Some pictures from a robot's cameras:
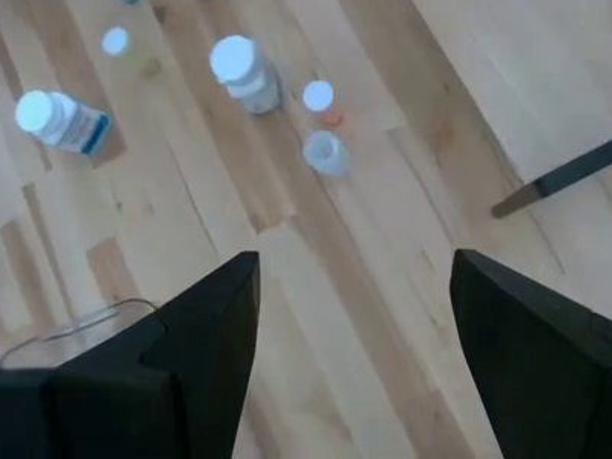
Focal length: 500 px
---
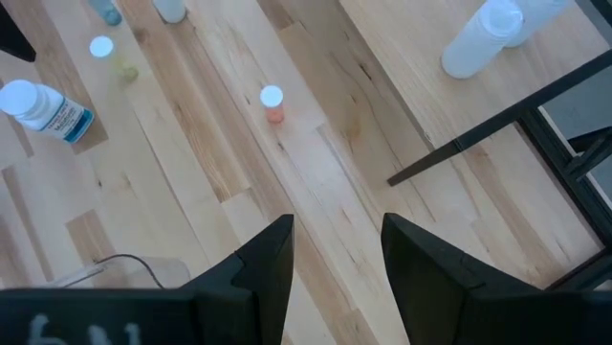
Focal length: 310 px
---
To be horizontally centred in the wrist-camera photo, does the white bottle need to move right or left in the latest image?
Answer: right
